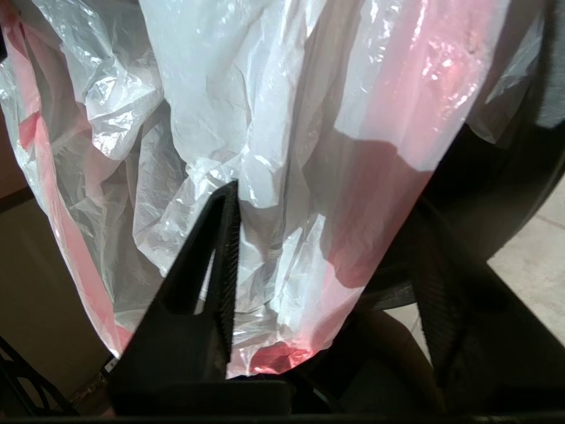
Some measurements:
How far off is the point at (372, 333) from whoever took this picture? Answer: About 25.2 in from the camera.
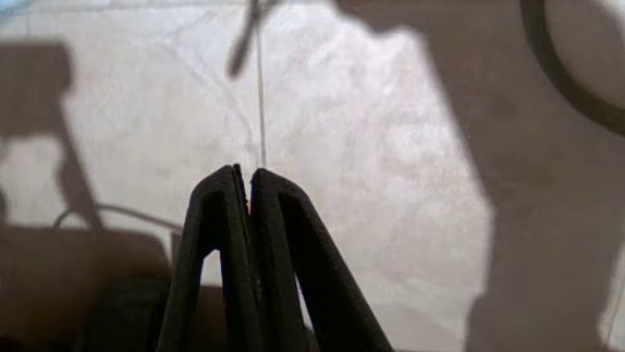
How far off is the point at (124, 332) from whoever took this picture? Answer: About 22.9 in from the camera.
